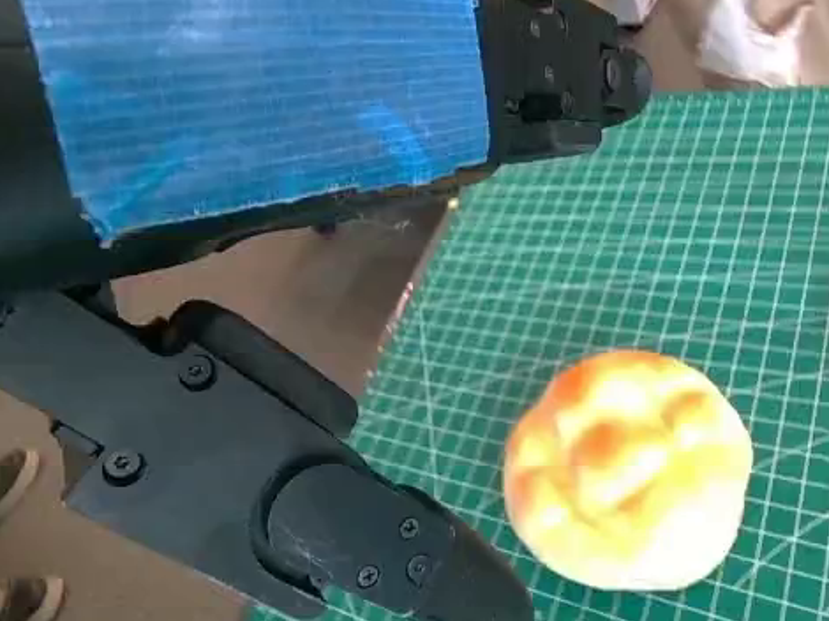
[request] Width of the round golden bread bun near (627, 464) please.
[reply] ~7.4 centimeters.
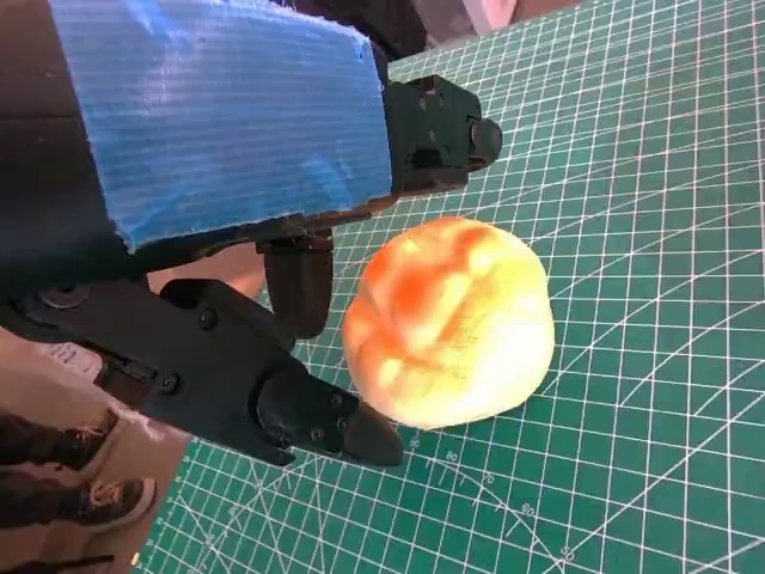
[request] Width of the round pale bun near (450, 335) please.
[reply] ~7.1 centimeters.
